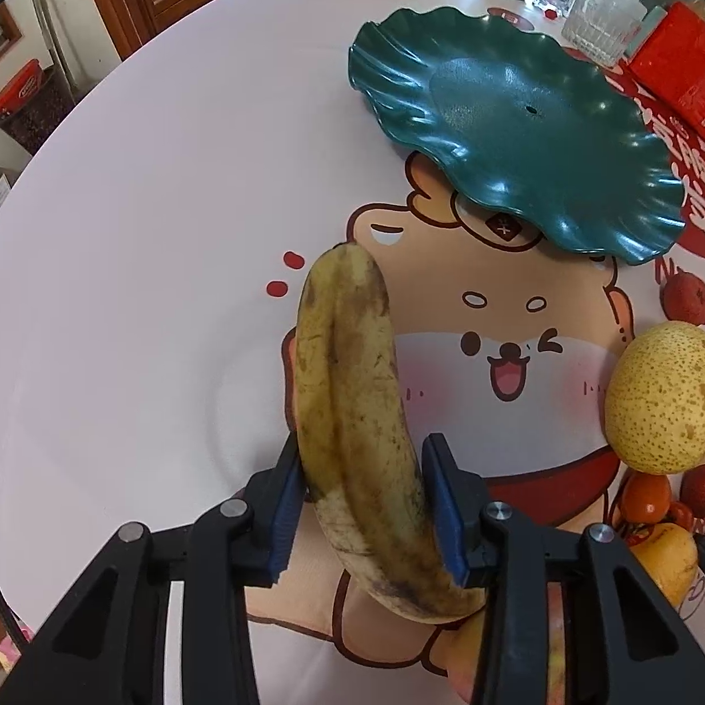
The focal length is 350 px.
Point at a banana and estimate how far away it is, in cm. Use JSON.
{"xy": [358, 425], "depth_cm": 9.7}
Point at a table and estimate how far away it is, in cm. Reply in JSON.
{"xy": [106, 288], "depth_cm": 13.8}
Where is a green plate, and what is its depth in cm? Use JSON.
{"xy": [512, 151], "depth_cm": 15.9}
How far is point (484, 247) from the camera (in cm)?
15.2
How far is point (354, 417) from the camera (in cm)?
9.8
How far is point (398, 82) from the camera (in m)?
0.153
